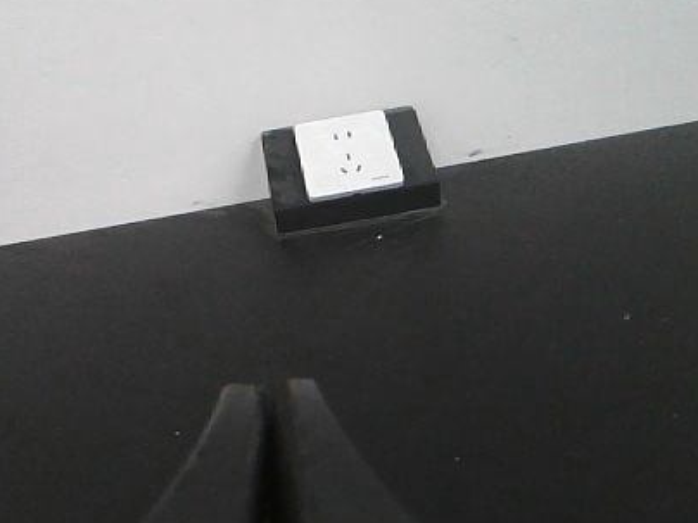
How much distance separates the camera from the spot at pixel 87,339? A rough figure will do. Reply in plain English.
Seen from the camera, the spot at pixel 87,339 lies at a depth of 63 cm.
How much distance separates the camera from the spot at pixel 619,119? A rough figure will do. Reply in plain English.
Seen from the camera, the spot at pixel 619,119 lies at a depth of 86 cm.
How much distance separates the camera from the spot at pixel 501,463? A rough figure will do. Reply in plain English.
Seen from the camera, the spot at pixel 501,463 lies at a depth of 47 cm.
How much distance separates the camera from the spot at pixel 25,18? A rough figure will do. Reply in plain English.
Seen from the camera, the spot at pixel 25,18 lies at a depth of 71 cm.
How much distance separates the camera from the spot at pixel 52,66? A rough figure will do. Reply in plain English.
Seen from the camera, the spot at pixel 52,66 lies at a depth of 74 cm.
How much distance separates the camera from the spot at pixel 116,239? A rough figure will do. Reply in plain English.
Seen from the camera, the spot at pixel 116,239 lies at a depth of 78 cm.
